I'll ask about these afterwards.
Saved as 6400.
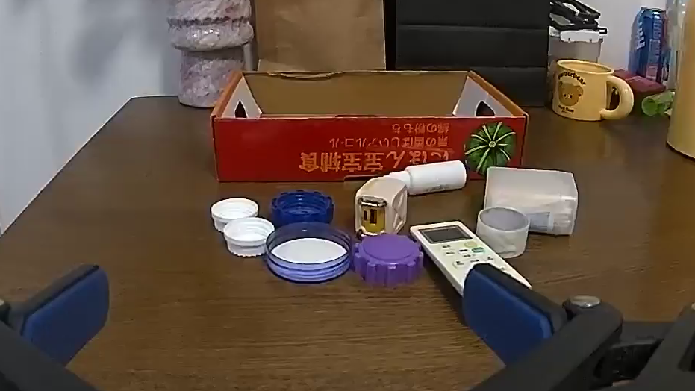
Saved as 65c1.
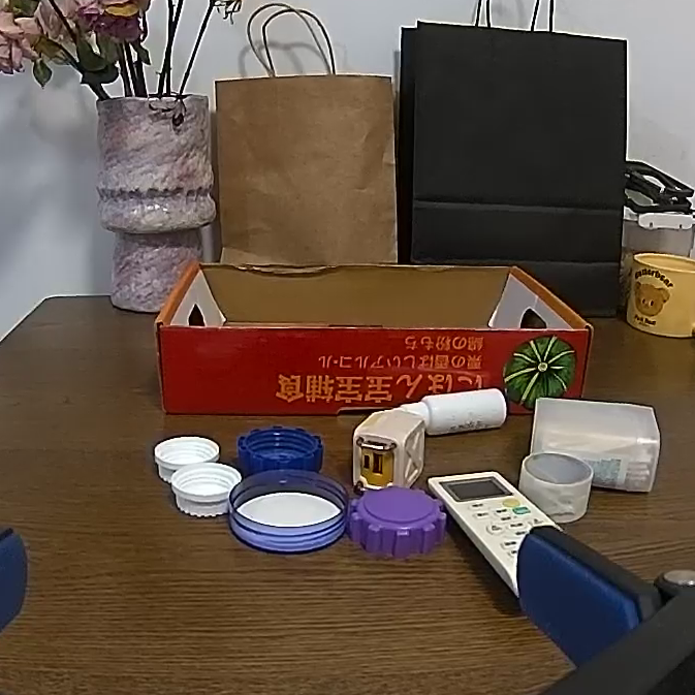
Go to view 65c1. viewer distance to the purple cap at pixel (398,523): 403 mm
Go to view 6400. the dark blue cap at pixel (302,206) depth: 497 mm
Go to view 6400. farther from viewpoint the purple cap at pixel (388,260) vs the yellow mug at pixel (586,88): The yellow mug
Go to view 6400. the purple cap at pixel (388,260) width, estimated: 52 mm
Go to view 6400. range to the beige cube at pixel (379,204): 447 mm
